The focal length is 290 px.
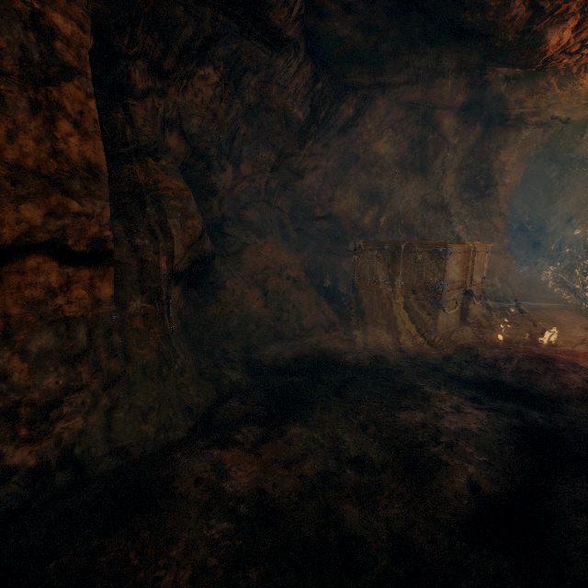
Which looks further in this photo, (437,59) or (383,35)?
(437,59)

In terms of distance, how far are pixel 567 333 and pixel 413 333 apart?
120 inches

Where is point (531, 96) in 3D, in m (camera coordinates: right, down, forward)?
(4.93, -4.11, 6.10)

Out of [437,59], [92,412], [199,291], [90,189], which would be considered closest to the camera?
[90,189]

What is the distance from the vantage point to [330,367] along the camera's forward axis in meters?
4.28

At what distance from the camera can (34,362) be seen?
1.86m

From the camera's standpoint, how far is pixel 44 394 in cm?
193

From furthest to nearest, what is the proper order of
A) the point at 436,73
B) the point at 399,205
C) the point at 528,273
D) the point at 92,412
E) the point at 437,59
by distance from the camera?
the point at 528,273 → the point at 399,205 → the point at 436,73 → the point at 437,59 → the point at 92,412

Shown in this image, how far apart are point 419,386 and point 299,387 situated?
1468mm

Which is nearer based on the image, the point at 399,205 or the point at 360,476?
the point at 360,476

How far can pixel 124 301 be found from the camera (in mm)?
2881

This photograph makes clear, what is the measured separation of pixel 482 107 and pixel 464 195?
283cm

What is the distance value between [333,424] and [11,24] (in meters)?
3.54

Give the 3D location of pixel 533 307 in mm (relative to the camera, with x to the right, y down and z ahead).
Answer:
(6417, 357, 7883)

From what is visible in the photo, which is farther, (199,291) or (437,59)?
(437,59)

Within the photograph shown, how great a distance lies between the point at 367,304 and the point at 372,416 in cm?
389

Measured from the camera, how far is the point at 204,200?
5918 mm

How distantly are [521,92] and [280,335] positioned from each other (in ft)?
22.9

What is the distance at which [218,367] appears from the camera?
3.62 meters

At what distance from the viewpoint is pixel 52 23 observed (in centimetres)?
179

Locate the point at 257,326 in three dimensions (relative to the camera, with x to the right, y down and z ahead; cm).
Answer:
(-62, 56, 504)

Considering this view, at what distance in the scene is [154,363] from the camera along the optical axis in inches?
115

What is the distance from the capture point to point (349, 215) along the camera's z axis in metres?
8.73
